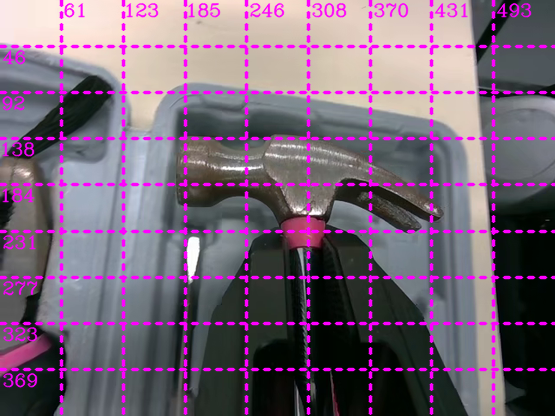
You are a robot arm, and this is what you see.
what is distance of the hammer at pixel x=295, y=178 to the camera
About 0.096 m from the camera.
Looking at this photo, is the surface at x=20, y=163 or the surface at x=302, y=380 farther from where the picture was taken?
Farther: the surface at x=20, y=163
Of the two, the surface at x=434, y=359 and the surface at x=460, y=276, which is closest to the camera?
The surface at x=434, y=359 is the nearer one.
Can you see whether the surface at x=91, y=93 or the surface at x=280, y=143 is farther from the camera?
I think the surface at x=91, y=93.
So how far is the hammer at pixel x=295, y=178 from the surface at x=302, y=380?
0.051 m or so.
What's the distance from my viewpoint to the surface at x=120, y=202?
It's 0.117 m away.
